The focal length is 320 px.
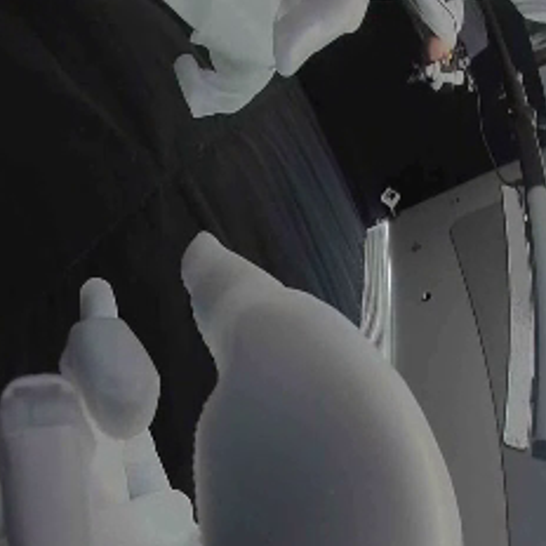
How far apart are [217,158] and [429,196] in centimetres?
240.5

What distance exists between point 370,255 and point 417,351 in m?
1.056

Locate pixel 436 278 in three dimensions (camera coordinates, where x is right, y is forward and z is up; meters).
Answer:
(1.155, 2.160, 0.006)

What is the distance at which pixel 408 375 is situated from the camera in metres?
1.744

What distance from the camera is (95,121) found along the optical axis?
683 millimetres

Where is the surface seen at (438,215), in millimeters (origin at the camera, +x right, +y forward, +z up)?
(1426, 2629, 429)

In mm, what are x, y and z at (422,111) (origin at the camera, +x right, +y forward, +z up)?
(1295, 2558, 1106)

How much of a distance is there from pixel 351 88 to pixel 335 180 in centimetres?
67.3

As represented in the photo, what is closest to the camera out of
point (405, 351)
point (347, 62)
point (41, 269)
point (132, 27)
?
point (41, 269)

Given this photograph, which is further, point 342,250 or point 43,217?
point 342,250

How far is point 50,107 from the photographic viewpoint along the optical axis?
0.573 m

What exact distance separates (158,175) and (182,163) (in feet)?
0.425

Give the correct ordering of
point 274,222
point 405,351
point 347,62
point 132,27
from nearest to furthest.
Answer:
point 132,27, point 274,222, point 405,351, point 347,62

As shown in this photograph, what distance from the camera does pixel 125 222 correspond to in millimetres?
690

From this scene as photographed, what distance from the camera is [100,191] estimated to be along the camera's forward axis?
643 millimetres

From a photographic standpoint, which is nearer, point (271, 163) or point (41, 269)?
point (41, 269)

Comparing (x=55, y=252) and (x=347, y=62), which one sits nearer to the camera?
(x=55, y=252)

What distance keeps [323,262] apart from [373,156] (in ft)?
4.741

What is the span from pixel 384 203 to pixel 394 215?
4.94 inches

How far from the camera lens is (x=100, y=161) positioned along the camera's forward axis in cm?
66.7

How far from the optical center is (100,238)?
61.1 centimetres

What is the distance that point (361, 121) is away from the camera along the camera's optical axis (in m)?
2.731

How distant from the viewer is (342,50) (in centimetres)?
248.4
